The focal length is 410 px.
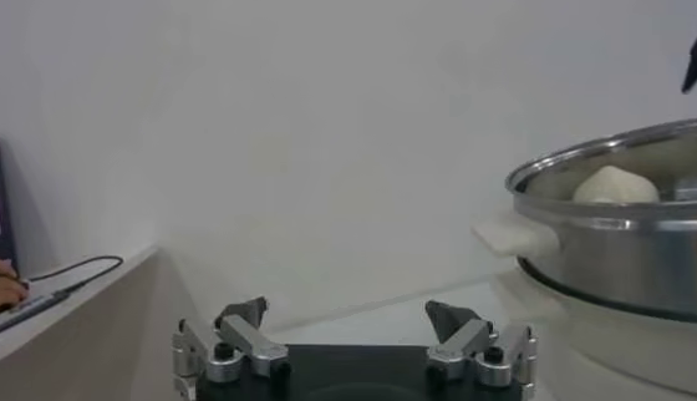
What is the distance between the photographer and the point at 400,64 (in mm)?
627

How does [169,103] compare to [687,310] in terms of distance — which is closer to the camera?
[687,310]

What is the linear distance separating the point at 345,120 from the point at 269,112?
12.1 cm

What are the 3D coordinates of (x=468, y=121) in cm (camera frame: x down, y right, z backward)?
(-12.1, 18.4, -63.7)

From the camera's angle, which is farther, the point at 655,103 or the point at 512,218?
the point at 655,103

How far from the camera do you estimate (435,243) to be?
2.195 ft

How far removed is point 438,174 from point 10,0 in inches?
29.10

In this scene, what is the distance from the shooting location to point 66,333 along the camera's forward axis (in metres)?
0.719

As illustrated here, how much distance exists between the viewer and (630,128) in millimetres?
627

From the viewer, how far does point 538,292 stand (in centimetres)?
33.3

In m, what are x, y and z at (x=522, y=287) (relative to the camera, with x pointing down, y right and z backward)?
(0.073, 0.147, -0.352)

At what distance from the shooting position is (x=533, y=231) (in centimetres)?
31.1

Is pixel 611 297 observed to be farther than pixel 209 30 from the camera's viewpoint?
No

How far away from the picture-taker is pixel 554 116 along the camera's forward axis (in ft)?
2.067

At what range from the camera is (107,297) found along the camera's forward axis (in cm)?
70.1

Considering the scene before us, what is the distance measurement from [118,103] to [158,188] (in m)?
0.150

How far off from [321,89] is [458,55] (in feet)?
0.695

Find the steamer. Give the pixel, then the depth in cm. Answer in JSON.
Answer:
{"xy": [629, 244], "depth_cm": 25.1}
